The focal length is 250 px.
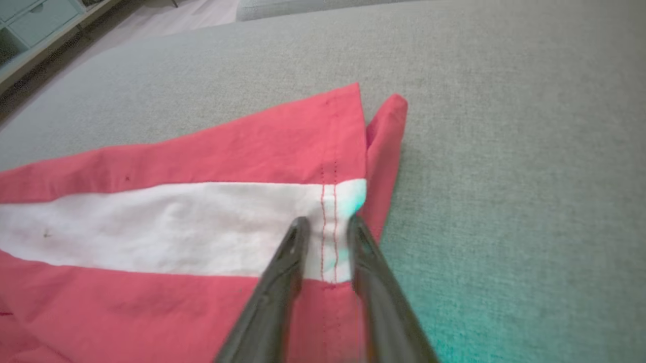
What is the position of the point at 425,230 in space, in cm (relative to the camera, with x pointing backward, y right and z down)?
(-11.7, 4.9, 2.3)

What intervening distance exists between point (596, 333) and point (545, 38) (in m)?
0.195

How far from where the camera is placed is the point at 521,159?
0.413ft

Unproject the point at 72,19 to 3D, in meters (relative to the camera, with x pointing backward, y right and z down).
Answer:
(-1.628, -1.647, -1.077)

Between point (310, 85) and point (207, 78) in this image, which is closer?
point (310, 85)

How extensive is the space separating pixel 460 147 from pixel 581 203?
58 mm

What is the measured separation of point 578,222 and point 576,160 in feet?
0.114

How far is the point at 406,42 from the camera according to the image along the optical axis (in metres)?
0.216

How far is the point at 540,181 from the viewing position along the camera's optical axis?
0.384 feet

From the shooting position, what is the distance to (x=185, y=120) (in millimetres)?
225

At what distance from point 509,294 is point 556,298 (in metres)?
0.017

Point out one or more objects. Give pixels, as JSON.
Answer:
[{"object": "garment", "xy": [201, 150]}, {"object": "pale cabinet", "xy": [28, 24]}]

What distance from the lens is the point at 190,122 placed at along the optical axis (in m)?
0.221

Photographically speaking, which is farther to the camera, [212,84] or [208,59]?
[208,59]

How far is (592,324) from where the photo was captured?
0.084 metres

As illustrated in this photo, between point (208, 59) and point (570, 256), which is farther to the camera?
point (208, 59)

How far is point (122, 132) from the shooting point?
0.246 metres

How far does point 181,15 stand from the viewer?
5.996 feet
